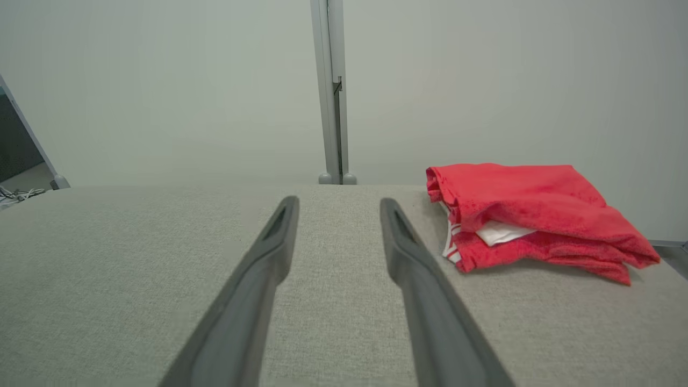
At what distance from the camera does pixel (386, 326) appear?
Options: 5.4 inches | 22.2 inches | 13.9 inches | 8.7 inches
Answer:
8.7 inches
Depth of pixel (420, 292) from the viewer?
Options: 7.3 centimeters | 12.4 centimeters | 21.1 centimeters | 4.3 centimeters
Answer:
7.3 centimeters
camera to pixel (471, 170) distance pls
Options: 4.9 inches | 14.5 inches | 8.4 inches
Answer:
14.5 inches
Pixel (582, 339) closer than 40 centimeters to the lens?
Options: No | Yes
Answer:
Yes
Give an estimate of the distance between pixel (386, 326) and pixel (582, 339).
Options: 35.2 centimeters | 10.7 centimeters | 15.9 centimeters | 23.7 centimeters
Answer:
15.9 centimeters
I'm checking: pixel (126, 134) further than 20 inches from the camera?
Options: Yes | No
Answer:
Yes
